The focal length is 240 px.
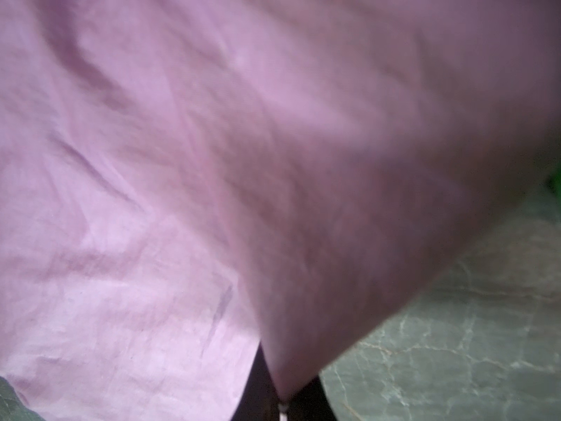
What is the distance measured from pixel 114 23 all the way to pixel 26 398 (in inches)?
8.92

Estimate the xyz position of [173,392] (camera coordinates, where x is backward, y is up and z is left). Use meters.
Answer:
(-0.138, -0.099, 0.062)

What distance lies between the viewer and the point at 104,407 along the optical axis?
0.521 feet

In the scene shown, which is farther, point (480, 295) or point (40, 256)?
point (40, 256)

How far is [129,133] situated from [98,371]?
0.486 ft

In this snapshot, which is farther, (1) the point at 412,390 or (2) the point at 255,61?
(1) the point at 412,390

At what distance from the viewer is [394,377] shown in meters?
0.115

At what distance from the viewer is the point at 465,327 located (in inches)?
3.87

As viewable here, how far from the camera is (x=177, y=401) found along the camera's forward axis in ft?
0.458

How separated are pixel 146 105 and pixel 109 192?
0.043 meters

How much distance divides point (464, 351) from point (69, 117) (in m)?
0.199

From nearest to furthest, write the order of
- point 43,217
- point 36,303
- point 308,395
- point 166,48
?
point 308,395, point 166,48, point 43,217, point 36,303

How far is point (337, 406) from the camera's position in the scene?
0.425ft

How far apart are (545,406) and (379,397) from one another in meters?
0.067

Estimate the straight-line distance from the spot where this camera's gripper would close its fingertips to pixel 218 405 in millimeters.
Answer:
74

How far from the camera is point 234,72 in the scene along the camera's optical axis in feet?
0.280

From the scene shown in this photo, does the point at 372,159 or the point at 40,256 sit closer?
the point at 372,159

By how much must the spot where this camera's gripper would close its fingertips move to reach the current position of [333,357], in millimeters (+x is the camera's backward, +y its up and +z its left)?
(-17, -16, -24)

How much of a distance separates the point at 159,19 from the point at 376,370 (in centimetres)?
16.7

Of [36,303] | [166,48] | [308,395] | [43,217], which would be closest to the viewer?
[308,395]

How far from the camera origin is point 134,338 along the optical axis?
13.6 cm

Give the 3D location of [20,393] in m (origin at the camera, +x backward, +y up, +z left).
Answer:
(-0.161, -0.115, 0.176)

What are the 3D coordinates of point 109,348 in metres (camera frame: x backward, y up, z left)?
(-0.144, -0.078, 0.104)

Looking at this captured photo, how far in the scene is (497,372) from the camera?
0.333ft

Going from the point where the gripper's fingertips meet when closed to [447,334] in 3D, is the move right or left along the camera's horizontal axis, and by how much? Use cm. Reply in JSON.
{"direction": "right", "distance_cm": 7.0}

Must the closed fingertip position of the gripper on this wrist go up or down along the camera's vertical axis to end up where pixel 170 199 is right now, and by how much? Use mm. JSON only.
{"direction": "up", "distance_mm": 54}

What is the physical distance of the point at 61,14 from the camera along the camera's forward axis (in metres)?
0.092
